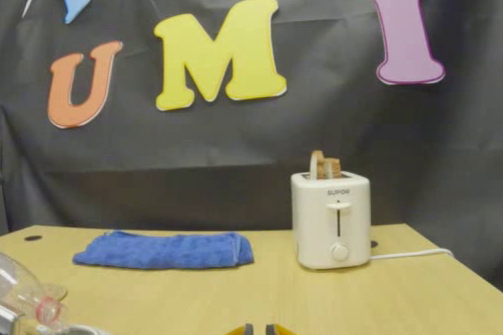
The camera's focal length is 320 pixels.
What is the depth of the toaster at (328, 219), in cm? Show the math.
Physical span ≈ 12.5 cm
Edge pixels: (293, 221), (370, 218)
Span in the image = √((370 − 293)² + (221 − 218)²) = 77 px
Depth = focal length × physical span / span in the image = 320 × 12.5 / 77 = 51.9 cm
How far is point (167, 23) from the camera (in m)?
0.781
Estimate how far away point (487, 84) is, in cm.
54.2
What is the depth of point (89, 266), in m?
0.534
